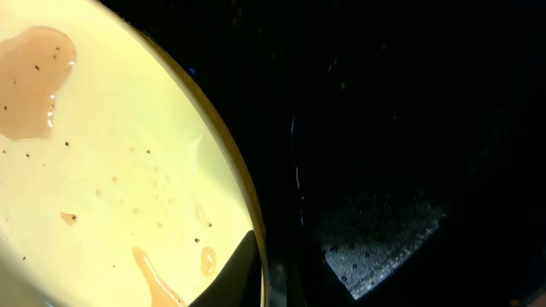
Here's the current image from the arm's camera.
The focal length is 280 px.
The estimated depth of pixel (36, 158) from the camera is 4.8 in.
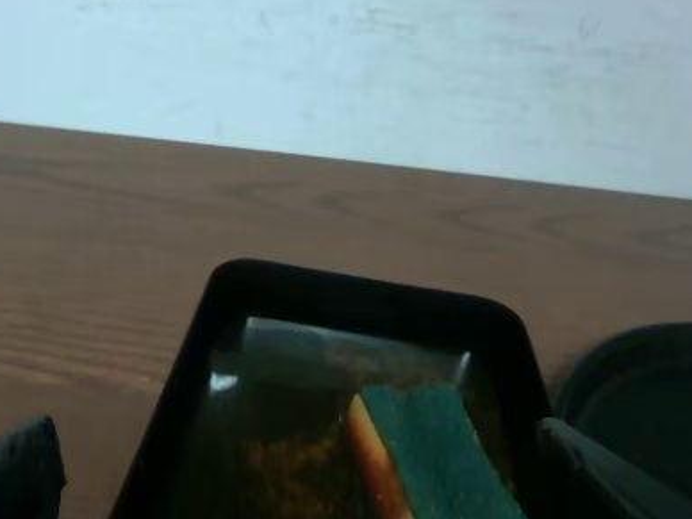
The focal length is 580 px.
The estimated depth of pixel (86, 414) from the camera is 11.3 in.
